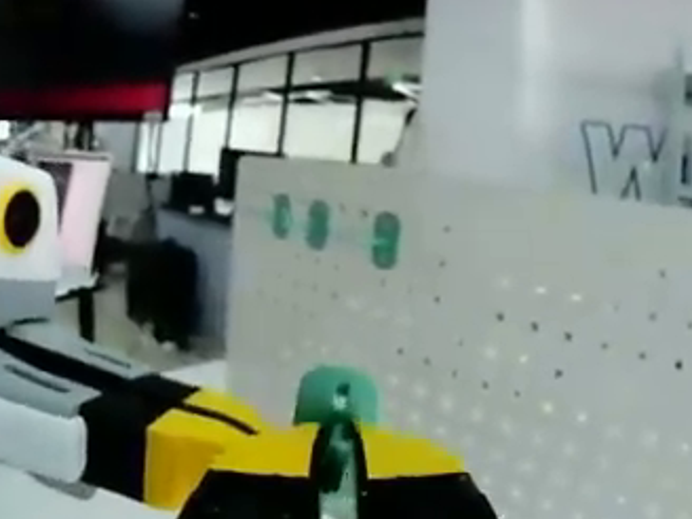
Is a white pegboard in the frame?
yes
What's nearer the camera in this picture, point [659, 496] or point [292, 473]?
point [292, 473]
Please tell me the depth of point [600, 72] as seen from the camera. (Unit: cm)
223.5 centimetres
